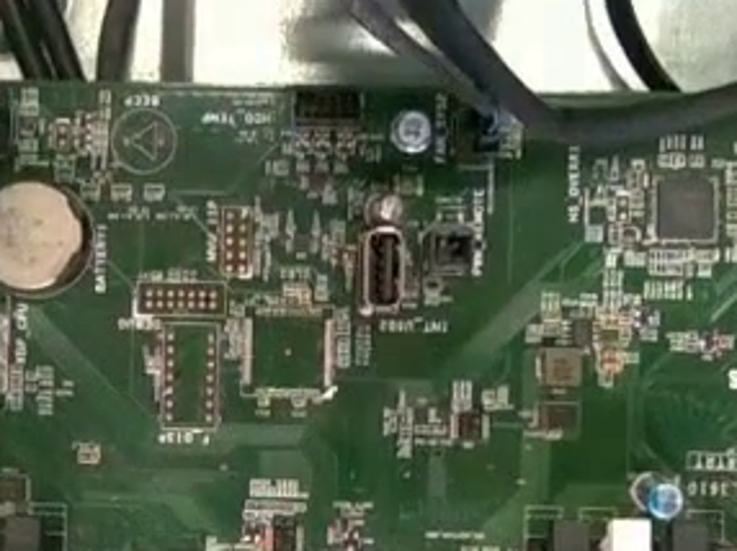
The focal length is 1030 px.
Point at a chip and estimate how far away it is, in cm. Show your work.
Position in the image: (686, 199)
Edges: (686, 173), (686, 240)
Apparent size = 240 - 173 = 67 px
Real size ≈ 1.3 cm
Distance = focal length * real size / apparent size = 1030 * 1.3 / 67 = 20.0 cm
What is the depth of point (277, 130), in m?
0.193
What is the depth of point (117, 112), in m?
0.194
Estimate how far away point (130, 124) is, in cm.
19.4
